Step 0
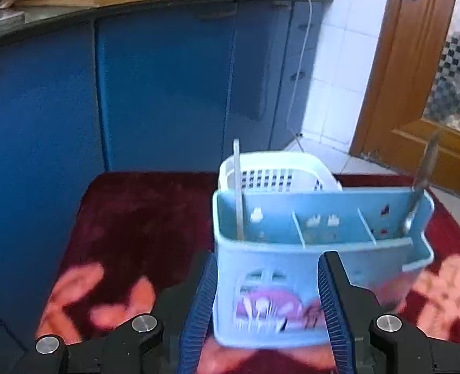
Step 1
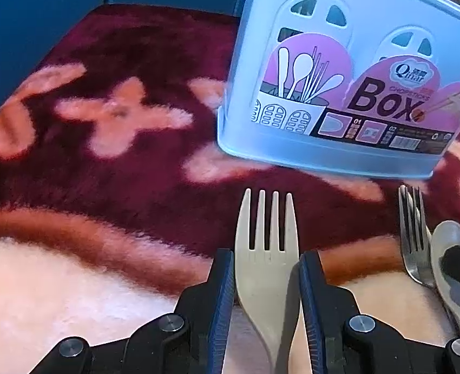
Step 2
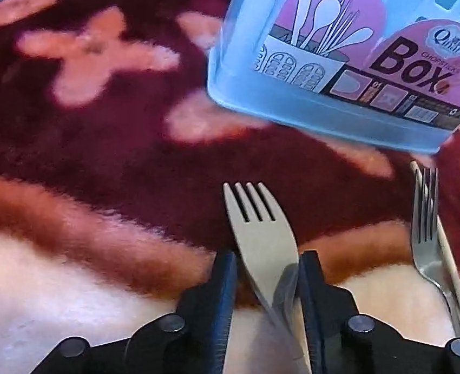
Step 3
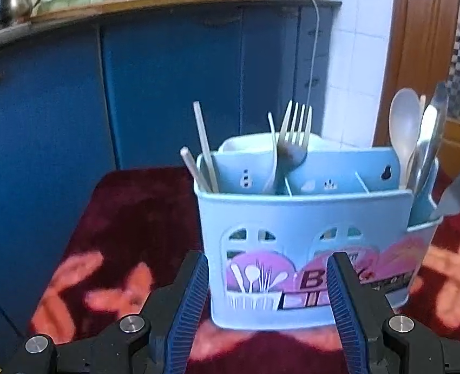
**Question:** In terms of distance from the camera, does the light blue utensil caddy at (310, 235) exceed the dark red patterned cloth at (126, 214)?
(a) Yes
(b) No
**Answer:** b

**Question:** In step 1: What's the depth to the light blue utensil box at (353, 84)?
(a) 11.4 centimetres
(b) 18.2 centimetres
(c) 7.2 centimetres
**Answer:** b

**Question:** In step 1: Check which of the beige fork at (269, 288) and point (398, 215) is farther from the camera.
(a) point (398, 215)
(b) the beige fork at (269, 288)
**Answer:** a

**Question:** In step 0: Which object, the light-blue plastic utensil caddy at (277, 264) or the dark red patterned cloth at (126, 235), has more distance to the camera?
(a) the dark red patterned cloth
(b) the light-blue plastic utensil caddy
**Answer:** a

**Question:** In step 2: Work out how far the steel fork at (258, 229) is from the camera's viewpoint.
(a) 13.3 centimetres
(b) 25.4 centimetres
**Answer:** a

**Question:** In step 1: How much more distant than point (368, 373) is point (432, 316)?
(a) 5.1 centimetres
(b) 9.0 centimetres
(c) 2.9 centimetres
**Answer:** b

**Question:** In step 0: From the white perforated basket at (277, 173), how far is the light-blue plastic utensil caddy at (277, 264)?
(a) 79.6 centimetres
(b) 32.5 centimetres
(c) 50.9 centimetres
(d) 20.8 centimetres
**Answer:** d

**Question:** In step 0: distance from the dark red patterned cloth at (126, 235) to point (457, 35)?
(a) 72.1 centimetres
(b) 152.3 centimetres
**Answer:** b

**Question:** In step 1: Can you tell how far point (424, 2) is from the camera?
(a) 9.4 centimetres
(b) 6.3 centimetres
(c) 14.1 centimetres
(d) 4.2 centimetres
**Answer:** c

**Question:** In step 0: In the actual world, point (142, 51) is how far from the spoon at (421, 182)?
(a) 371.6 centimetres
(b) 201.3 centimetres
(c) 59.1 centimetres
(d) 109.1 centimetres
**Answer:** c

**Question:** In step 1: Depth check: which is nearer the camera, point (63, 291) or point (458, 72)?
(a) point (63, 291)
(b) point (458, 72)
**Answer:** a

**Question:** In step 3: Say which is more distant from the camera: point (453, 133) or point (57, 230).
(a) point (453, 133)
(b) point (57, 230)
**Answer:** a

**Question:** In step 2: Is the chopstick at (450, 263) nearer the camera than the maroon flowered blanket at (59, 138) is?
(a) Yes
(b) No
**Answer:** b

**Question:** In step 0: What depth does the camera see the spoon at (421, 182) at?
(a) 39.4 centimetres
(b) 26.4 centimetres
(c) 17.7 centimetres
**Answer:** b

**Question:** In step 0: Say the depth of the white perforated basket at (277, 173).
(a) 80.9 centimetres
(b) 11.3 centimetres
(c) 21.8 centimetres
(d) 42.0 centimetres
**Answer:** d

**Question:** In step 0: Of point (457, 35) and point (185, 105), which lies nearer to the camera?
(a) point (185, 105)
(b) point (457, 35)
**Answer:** a

